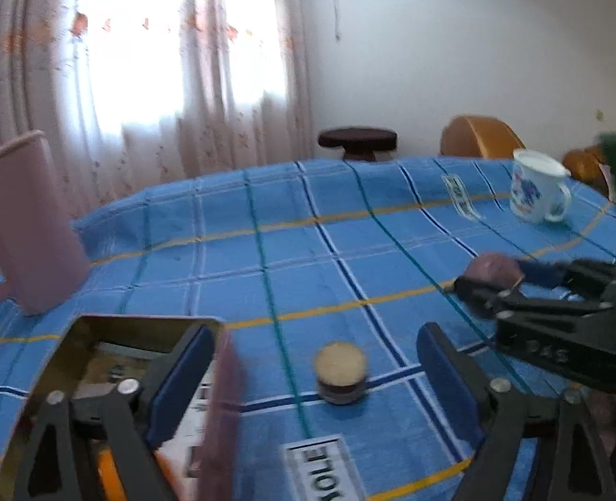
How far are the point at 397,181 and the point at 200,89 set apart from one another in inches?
46.33

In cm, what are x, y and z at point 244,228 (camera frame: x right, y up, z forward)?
(-8.3, 2.9, 37.1)

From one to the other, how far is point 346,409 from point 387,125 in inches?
98.62

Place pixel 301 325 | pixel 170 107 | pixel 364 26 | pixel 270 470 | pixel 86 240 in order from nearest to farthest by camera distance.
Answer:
pixel 270 470 → pixel 301 325 → pixel 86 240 → pixel 170 107 → pixel 364 26

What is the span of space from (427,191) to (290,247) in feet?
0.737

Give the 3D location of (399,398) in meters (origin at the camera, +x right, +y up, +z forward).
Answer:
(0.060, -0.098, 0.165)

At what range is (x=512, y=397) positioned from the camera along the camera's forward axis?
0.195ft

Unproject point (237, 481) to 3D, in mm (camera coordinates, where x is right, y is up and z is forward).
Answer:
(-42, -133, 122)

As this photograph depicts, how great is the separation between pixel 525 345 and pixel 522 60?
9.031 feet

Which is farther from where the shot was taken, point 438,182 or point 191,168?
point 191,168

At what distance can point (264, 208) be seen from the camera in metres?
0.381

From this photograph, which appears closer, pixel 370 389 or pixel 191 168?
pixel 370 389

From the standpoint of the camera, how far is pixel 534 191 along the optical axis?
33.0 cm

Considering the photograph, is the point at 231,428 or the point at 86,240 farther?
the point at 86,240

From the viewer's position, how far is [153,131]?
1.017 m

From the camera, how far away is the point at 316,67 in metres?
2.171

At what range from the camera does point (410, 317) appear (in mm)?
228

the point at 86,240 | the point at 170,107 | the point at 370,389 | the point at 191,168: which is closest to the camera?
the point at 370,389

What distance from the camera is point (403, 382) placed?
175 mm

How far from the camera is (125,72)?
31.29 inches

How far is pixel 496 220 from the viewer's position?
362 mm

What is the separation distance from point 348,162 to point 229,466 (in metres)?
0.408

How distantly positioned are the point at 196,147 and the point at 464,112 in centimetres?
210.2
